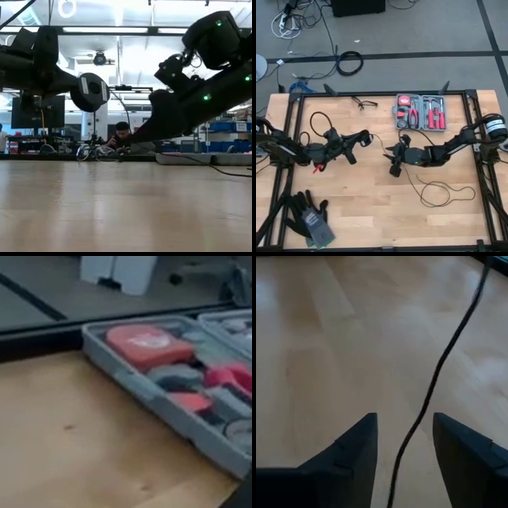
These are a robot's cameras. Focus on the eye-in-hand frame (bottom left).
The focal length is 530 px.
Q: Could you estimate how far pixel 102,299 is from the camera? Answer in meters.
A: 2.70
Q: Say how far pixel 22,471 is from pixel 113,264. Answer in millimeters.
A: 2537
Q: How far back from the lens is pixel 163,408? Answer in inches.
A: 15
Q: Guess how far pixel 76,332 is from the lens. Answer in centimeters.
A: 46
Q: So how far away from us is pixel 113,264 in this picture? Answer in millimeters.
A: 2782
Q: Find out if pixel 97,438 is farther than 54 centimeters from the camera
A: nope
